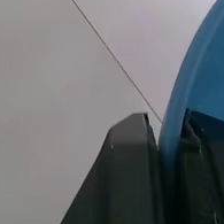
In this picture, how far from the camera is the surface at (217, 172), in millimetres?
69 mm
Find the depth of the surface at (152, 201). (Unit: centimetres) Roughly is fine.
7 cm
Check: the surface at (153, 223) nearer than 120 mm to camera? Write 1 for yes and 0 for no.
1
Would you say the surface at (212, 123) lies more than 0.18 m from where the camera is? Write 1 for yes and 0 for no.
0
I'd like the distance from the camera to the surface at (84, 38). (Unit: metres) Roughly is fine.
0.23 m
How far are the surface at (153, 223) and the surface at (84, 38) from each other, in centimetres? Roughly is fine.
17 cm
